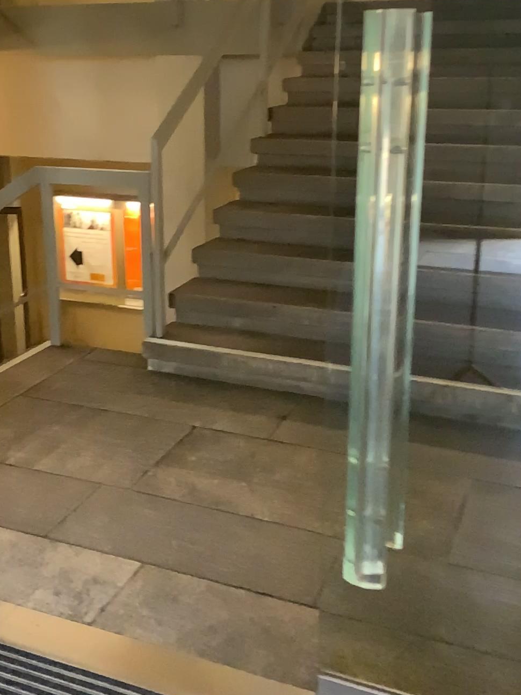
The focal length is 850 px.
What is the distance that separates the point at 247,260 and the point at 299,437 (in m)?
1.29

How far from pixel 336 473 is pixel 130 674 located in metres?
1.26

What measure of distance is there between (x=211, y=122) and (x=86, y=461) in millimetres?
2282

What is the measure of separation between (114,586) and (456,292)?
85.9 inches

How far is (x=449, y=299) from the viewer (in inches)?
155

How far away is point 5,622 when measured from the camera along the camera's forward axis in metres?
2.30

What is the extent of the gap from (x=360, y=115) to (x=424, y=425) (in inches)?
71.2

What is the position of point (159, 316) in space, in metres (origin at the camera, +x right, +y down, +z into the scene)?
(-0.48, -0.15, 4.05)

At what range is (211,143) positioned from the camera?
469 cm

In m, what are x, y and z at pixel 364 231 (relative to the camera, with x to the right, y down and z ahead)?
(0.22, -0.24, 1.79)

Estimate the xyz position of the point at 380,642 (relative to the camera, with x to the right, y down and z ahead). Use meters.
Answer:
(0.31, 0.76, 2.30)

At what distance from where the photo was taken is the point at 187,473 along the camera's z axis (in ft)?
10.3

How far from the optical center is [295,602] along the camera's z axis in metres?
2.44

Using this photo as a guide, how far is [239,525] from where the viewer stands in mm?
2805

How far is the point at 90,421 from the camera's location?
11.7ft

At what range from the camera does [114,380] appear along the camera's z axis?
3.99m

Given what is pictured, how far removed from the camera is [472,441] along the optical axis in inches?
134
